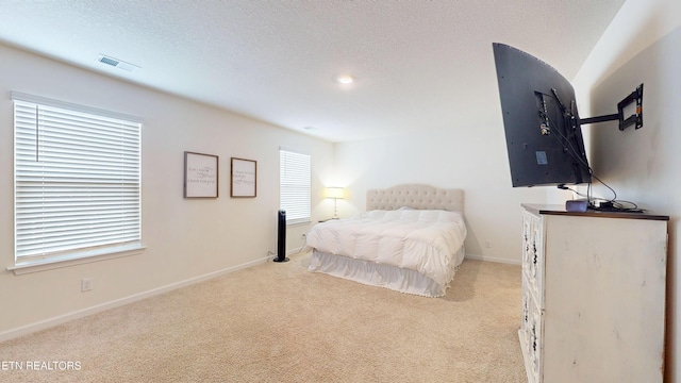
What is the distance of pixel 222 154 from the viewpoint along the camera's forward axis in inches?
148

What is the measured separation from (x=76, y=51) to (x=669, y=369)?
413cm

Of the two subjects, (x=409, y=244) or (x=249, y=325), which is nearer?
(x=249, y=325)

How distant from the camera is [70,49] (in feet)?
6.99

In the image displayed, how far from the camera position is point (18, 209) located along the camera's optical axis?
2.17 meters

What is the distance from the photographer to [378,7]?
5.30ft

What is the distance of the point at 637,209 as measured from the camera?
1324 millimetres

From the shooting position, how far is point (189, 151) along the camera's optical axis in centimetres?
334

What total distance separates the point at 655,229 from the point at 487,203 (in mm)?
3550

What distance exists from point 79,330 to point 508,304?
13.1ft

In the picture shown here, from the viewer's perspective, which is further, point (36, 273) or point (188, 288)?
point (188, 288)

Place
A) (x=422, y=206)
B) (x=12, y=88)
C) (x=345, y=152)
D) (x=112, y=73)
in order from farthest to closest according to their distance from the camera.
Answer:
(x=345, y=152)
(x=422, y=206)
(x=112, y=73)
(x=12, y=88)

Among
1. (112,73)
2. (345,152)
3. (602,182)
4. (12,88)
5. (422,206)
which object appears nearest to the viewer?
(602,182)

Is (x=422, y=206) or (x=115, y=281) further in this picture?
(x=422, y=206)

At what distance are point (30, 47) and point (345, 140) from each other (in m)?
4.58

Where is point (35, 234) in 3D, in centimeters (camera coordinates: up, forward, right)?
(-37, 226, -260)

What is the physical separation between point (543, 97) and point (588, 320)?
43.3 inches

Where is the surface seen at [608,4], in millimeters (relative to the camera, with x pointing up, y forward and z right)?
(1115, 1586, 1598)

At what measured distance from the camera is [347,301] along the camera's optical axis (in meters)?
2.86

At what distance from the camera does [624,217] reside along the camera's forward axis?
114cm

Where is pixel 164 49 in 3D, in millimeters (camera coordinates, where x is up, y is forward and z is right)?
(1133, 2119, -1405)

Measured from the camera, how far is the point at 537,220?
139 centimetres

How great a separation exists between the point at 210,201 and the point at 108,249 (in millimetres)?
1178
